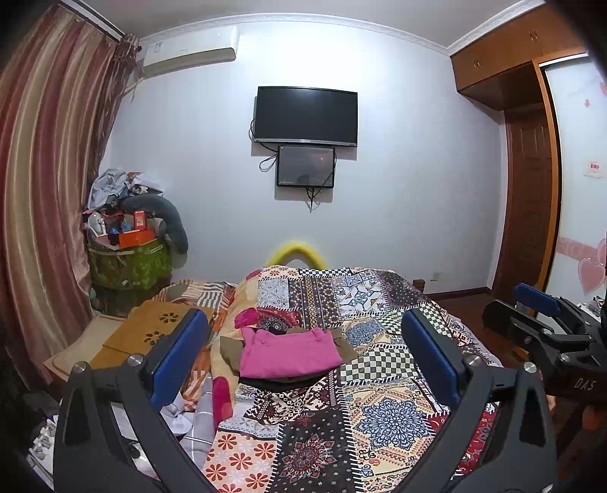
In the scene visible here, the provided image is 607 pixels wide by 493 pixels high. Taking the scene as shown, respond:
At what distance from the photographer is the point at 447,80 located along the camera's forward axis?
149.0cm

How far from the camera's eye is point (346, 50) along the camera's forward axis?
140.3 cm

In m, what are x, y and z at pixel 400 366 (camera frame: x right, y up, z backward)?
(0.241, -0.311, -0.499)

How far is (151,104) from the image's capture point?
1390mm

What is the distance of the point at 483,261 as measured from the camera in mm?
1971

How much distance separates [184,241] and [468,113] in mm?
2795

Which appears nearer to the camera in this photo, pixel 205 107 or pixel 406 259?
pixel 205 107

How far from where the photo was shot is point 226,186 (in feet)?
5.310

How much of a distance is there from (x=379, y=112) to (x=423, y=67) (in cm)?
75.4

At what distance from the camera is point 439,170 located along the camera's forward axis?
170.3 centimetres

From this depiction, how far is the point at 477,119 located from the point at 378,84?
113.2 cm

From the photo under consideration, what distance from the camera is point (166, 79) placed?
1.348 meters

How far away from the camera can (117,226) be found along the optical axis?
128.1cm

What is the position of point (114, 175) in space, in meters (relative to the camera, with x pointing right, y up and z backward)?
(-1.553, 0.563, -1.368)

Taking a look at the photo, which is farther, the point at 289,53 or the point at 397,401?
the point at 289,53

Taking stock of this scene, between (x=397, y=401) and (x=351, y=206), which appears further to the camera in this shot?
(x=351, y=206)

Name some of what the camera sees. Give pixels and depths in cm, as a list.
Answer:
- quilt (379,410): 33.5 cm
- pink folded pants (288,355): 55.0 cm

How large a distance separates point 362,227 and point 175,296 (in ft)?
4.543
